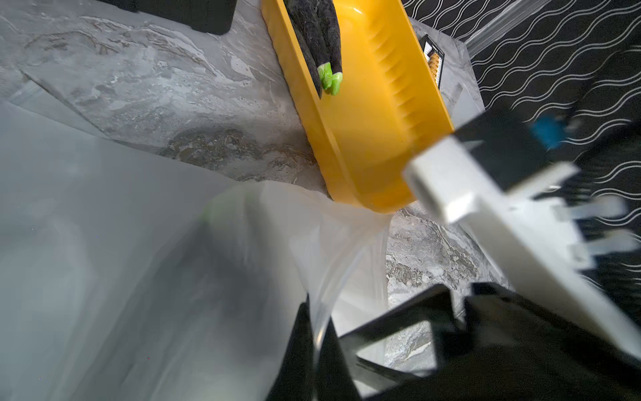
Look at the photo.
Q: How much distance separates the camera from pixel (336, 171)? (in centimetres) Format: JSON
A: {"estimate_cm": 25.4}
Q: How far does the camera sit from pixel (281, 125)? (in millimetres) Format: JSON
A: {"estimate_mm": 301}
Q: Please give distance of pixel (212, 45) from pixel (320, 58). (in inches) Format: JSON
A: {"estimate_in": 5.6}
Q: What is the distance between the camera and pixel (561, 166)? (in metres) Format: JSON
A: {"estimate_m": 0.093}
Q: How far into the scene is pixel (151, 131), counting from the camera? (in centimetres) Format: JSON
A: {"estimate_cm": 22.9}
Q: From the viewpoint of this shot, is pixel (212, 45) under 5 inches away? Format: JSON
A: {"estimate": false}
